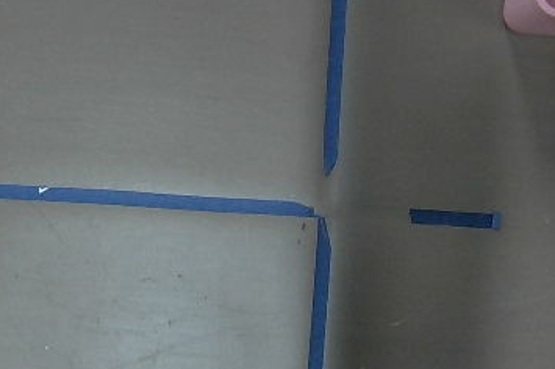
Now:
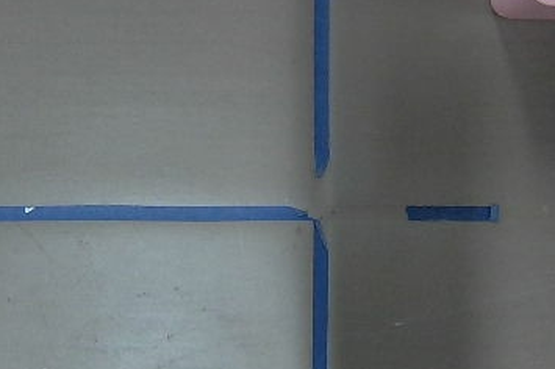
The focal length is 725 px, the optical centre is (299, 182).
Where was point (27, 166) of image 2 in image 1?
[44, 147]
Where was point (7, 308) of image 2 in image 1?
[15, 285]
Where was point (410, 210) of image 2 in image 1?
[413, 213]
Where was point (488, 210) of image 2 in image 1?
[490, 217]
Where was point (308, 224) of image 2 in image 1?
[313, 221]
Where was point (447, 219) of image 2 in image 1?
[449, 224]
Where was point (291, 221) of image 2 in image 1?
[297, 217]
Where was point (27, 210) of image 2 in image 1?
[40, 190]
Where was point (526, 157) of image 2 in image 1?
[529, 168]
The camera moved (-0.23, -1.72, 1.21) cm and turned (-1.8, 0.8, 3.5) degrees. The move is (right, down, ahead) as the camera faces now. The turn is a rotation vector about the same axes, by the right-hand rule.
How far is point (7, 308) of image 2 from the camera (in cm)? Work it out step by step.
Same point in image 1: (15, 285)
Lens distortion: small
With the camera's turn undone = (15, 285) rotated by (1.8, -0.8, -3.5) degrees = (11, 280)
Shift in y = 280 - 308 = -28 px
Pixels from centre = 280 - 182 = 98 px
Depth = (focal length * move down - pixels from centre * move ahead) / shift = (725 * (-1.72) - 98 * 1.21) / (-28) = (-1247 - 118.58) / (-28) = -1365.58 / (-28) = 48.8 cm
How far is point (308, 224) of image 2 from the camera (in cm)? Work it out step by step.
Same point in image 1: (313, 221)
Lens distortion: small
With the camera's turn undone = (313, 221) rotated by (1.8, -0.8, -3.5) degrees = (305, 198)
Shift in y = 198 - 224 = -26 px
Pixels from centre = 198 - 182 = 16 px
Depth = (focal length * move down - pixels from centre * move ahead) / shift = (725 * (-1.72) - 16 * 1.21) / (-26) = (-1247 - 19.36) / (-26) = -1266.36 / (-26) = 48.7 cm
